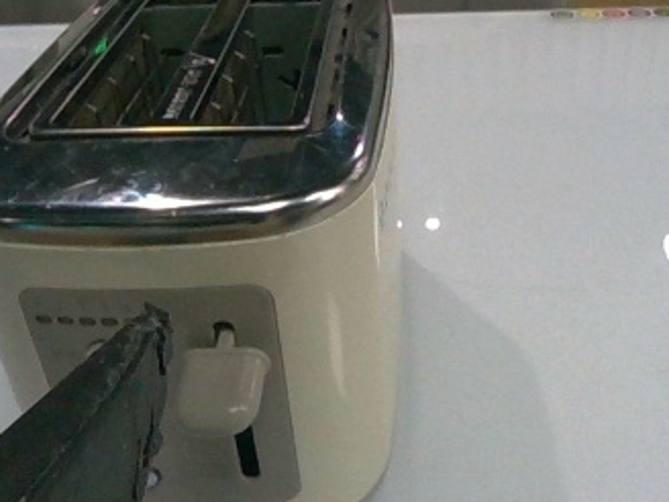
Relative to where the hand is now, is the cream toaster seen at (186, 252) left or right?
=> left
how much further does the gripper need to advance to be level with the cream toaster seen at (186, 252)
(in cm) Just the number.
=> 12.8
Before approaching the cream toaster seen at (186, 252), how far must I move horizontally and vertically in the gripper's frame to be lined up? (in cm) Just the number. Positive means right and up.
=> -7.7, -9.0
